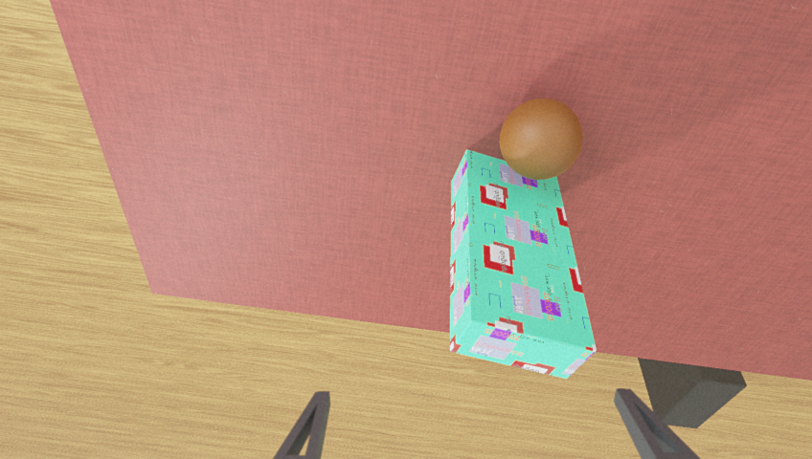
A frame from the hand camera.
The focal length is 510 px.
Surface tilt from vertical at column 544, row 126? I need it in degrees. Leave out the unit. 39
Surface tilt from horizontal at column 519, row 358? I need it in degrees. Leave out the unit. 0
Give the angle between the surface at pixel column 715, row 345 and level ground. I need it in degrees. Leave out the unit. 0
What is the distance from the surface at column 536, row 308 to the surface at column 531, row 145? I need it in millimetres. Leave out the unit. 107
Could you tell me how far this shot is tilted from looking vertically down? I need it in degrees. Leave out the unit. 44
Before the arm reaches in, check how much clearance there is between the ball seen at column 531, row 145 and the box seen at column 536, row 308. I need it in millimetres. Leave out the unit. 15
